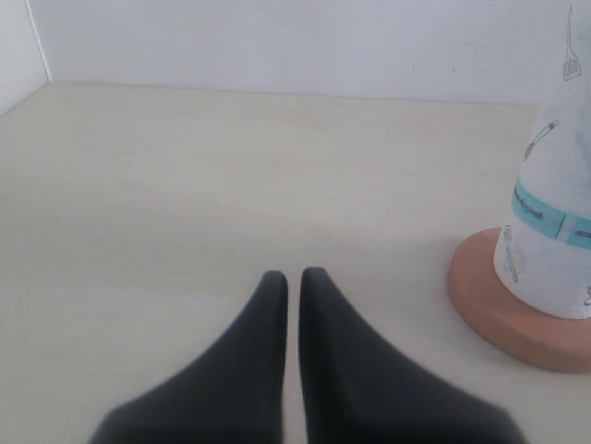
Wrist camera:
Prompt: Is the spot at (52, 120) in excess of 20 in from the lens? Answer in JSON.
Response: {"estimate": true}

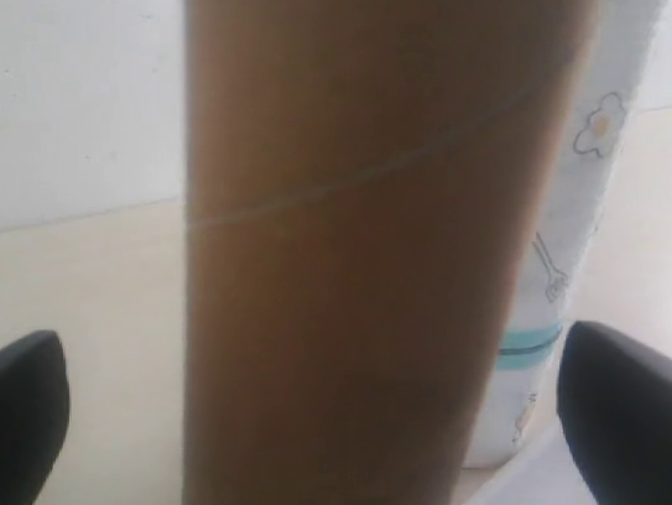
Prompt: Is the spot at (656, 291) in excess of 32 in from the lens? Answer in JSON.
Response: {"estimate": false}

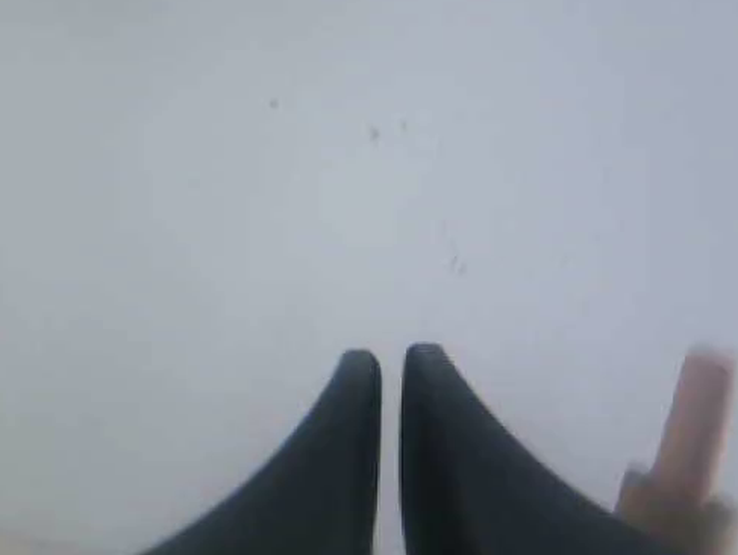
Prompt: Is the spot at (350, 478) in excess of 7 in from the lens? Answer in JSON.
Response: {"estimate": false}

